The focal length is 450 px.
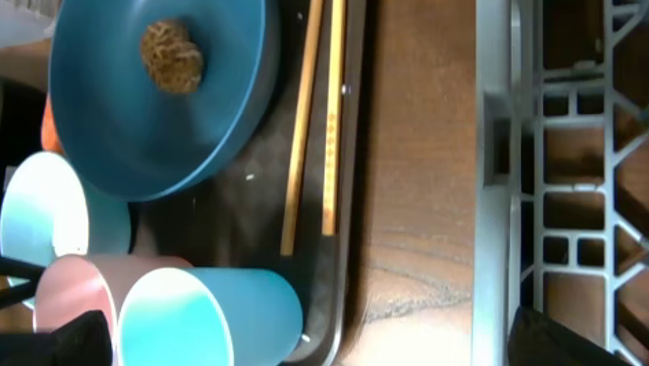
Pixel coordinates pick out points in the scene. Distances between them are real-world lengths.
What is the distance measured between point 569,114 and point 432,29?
0.089m

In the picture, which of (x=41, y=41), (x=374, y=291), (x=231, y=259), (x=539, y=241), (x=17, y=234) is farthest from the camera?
(x=41, y=41)

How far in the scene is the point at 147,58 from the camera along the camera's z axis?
1.028 ft

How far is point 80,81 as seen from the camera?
34.4 cm

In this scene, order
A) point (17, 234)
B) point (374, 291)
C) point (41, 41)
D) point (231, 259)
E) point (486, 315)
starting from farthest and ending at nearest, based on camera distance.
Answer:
point (41, 41) → point (17, 234) → point (231, 259) → point (374, 291) → point (486, 315)

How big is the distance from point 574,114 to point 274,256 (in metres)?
0.185

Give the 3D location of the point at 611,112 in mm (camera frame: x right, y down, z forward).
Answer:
(124, -31, 195)

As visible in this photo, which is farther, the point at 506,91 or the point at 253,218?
the point at 253,218

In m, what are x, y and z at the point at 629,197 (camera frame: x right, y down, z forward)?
(0.138, 0.007, 0.204)

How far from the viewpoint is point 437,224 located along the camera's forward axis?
244 millimetres

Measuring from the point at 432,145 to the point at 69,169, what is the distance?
0.836ft

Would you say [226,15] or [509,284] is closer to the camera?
[509,284]

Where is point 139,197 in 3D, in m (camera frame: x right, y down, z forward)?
(-0.118, 0.009, 0.280)

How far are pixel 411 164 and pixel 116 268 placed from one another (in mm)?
177

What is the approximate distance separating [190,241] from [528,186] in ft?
0.742

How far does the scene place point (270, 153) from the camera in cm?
29.3

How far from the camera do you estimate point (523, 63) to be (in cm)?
16.5

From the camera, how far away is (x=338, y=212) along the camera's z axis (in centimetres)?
26.6

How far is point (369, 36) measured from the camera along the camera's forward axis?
0.269 metres

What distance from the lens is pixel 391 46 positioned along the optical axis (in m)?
0.262

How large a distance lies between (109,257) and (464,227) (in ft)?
0.663

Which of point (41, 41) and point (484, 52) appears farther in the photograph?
point (41, 41)

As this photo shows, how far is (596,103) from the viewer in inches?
7.96
